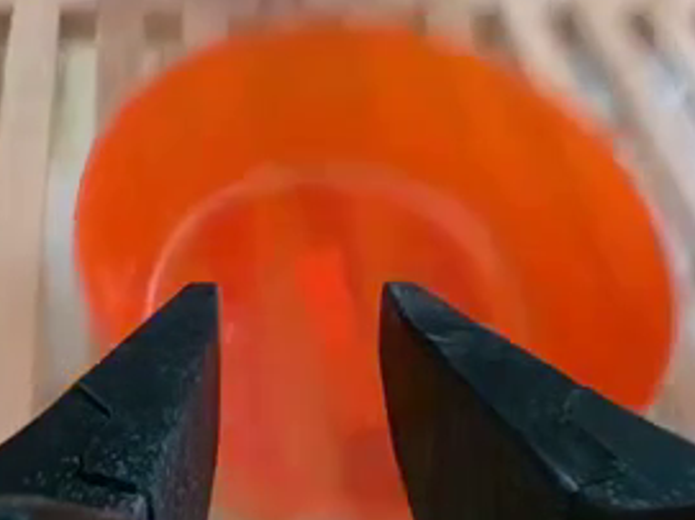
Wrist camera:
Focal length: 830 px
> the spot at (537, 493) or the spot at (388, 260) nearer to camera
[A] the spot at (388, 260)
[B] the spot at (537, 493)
B
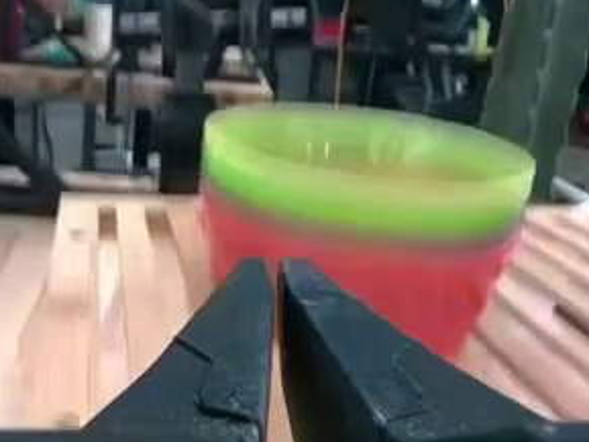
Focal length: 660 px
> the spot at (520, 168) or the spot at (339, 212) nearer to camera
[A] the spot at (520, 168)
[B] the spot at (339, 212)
B
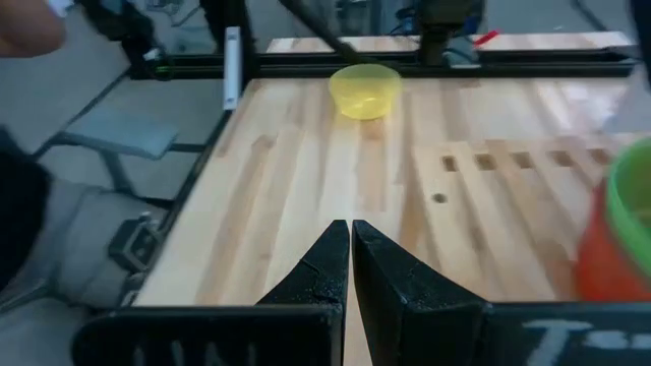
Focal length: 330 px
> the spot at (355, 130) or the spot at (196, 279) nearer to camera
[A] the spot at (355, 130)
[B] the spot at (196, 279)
B
